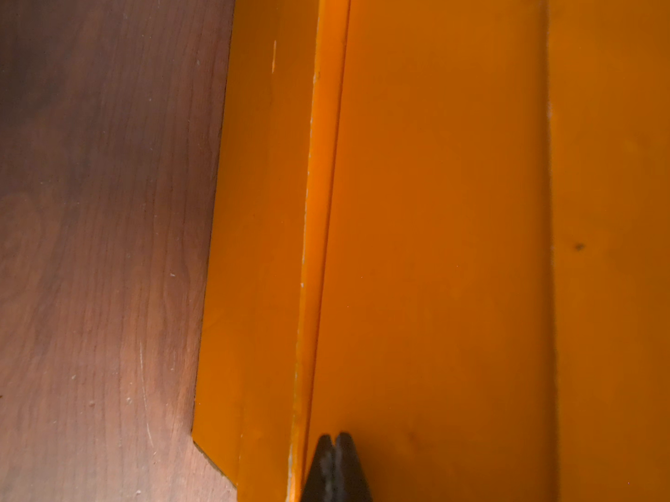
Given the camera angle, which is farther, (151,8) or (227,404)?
(151,8)

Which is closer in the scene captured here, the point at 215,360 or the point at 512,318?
the point at 512,318

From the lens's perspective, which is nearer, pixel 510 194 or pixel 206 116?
pixel 510 194

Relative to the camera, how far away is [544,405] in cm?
5.9

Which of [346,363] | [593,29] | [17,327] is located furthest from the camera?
[17,327]

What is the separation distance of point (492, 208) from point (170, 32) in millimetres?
235

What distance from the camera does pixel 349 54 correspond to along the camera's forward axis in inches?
4.66

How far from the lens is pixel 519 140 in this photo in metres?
0.068

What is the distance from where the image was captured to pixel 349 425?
9.4 cm

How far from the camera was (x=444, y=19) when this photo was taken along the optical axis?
0.288ft

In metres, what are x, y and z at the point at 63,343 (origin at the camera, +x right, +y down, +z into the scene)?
(-0.139, 0.045, 0.158)

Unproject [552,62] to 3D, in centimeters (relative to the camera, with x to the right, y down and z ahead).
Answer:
(4.5, -3.6, 6.5)

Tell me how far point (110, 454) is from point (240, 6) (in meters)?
0.276

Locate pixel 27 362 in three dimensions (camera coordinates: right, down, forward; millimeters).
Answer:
(-149, 51, 149)

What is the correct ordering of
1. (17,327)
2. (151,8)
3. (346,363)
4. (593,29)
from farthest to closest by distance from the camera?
(151,8)
(17,327)
(346,363)
(593,29)

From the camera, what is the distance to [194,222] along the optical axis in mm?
205

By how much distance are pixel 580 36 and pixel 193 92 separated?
217 mm

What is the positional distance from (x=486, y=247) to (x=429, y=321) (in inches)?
0.88

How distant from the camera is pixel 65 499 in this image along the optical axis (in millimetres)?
151

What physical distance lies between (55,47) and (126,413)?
7.45 inches

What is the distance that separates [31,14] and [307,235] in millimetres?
189

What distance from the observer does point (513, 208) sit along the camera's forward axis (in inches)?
2.66

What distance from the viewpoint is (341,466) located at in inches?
2.97
